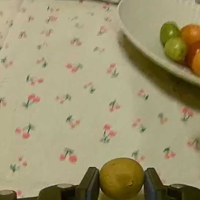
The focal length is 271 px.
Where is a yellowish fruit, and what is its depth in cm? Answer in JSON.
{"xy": [122, 183], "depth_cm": 14.3}
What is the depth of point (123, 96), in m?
0.27
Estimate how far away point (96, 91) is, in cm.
26.5
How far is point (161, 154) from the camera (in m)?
0.23
